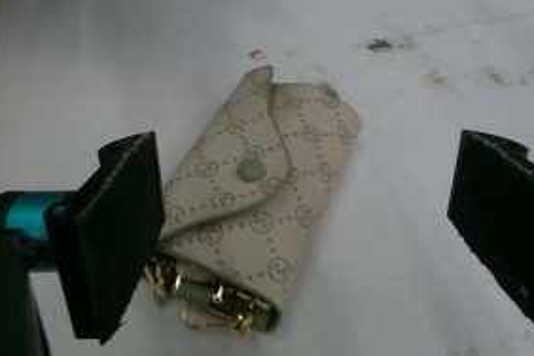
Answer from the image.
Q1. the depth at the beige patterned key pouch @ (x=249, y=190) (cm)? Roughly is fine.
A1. Maybe 15 centimeters.

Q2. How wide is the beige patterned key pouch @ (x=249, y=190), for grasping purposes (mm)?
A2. It's about 56 millimeters across.

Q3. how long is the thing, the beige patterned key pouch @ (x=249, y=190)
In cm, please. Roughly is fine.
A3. Probably 11 centimeters.

